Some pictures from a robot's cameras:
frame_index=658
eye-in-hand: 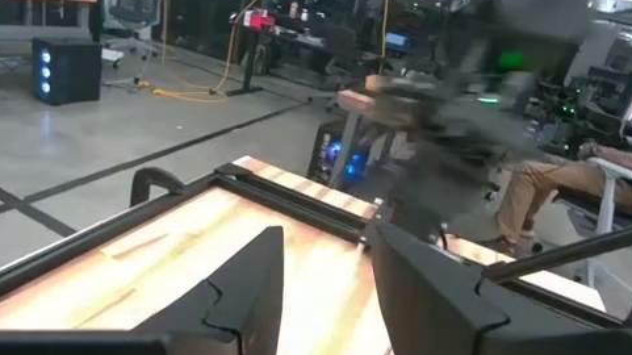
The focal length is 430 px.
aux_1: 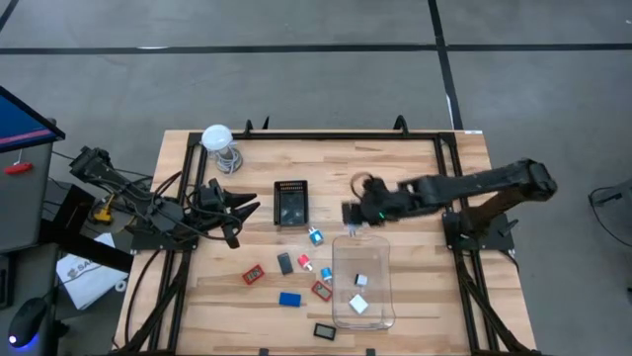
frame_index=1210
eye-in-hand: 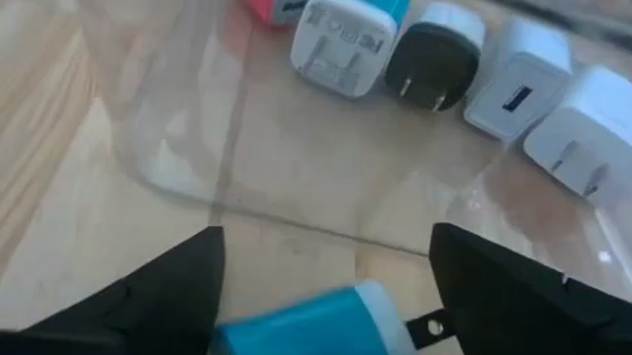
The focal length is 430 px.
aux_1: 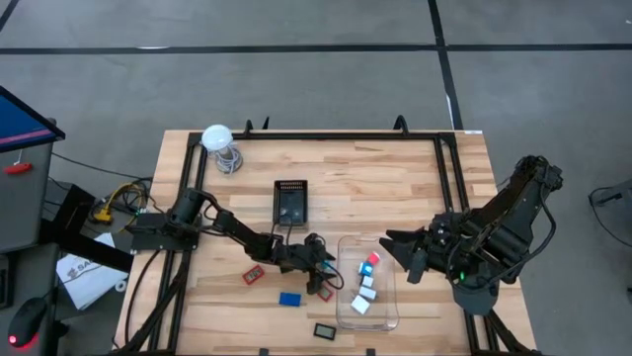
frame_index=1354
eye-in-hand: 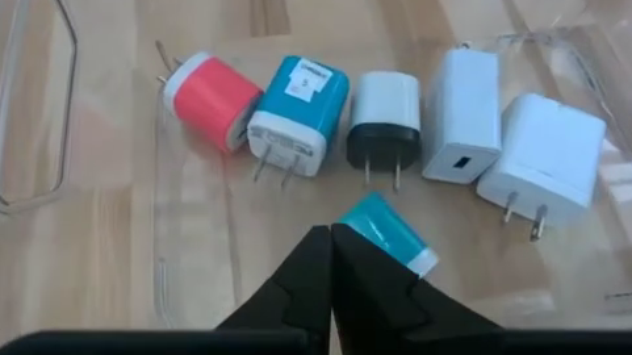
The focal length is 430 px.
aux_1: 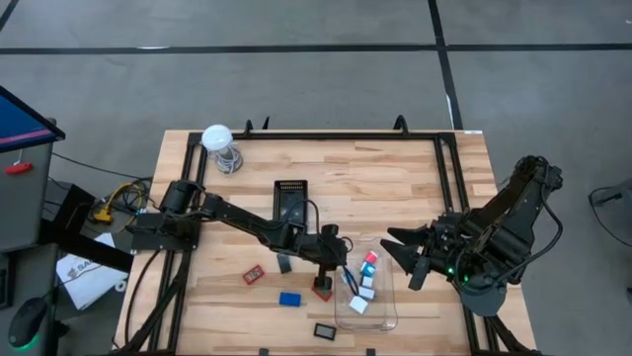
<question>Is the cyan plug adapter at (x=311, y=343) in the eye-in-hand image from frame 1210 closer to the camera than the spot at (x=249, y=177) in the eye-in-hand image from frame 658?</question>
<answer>Yep.</answer>
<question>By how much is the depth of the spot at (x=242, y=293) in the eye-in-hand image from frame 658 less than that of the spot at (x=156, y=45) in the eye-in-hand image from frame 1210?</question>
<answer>3.9 inches.</answer>
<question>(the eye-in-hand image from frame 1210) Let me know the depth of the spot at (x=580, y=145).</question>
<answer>Approx. 6.3 inches.</answer>
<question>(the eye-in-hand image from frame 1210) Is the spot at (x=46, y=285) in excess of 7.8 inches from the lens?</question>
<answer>Nope.</answer>
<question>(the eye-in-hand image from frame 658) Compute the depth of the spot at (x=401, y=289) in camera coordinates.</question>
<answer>Approx. 3.4 inches.</answer>
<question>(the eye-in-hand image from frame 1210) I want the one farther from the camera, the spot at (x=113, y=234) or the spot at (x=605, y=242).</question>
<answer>The spot at (x=605, y=242).</answer>
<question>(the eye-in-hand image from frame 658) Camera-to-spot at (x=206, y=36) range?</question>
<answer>Approx. 212.8 inches.</answer>
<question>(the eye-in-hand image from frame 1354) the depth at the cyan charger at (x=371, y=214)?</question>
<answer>Approx. 7.0 inches.</answer>
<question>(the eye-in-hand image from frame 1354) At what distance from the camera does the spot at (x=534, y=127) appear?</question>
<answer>Approx. 7.2 inches.</answer>
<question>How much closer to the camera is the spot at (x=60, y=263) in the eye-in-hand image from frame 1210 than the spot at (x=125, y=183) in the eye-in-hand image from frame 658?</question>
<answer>97.5 inches.</answer>
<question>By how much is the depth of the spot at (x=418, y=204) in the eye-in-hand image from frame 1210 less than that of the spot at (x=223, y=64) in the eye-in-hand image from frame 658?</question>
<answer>210.3 inches.</answer>
